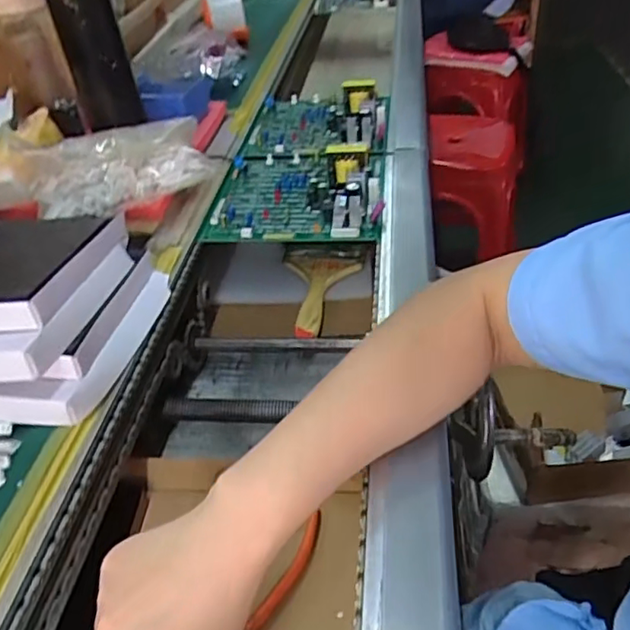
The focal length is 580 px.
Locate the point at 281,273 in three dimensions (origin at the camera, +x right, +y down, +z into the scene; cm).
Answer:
(-4.0, -5.0, 69.3)

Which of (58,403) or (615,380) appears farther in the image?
(58,403)

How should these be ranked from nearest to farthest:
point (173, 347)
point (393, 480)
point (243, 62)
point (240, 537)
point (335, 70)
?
1. point (240, 537)
2. point (393, 480)
3. point (173, 347)
4. point (243, 62)
5. point (335, 70)

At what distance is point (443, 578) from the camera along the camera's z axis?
11.75 inches

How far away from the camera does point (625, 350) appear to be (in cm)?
26.8

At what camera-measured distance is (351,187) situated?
59.1 centimetres

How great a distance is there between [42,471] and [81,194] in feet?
1.088

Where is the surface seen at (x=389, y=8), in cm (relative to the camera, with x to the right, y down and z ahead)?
(18.2, -74.9, 141.5)

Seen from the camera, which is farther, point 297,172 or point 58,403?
point 297,172

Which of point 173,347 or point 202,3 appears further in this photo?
point 202,3

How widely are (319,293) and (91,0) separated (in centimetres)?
38.2

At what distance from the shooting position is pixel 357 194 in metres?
0.586

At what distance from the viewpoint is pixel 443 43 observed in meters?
1.910

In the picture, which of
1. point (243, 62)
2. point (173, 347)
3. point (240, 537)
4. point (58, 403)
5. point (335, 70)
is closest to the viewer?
point (240, 537)

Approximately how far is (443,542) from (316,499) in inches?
2.82

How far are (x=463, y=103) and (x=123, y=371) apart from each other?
1768 mm

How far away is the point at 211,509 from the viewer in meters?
0.300

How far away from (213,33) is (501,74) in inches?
50.48

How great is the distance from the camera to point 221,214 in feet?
2.039

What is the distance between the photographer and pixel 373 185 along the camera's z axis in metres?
0.609

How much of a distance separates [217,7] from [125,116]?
732mm

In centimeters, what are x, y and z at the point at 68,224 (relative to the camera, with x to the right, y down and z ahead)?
(-21.4, -7.8, 50.3)

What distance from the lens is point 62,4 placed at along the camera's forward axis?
58.9 centimetres
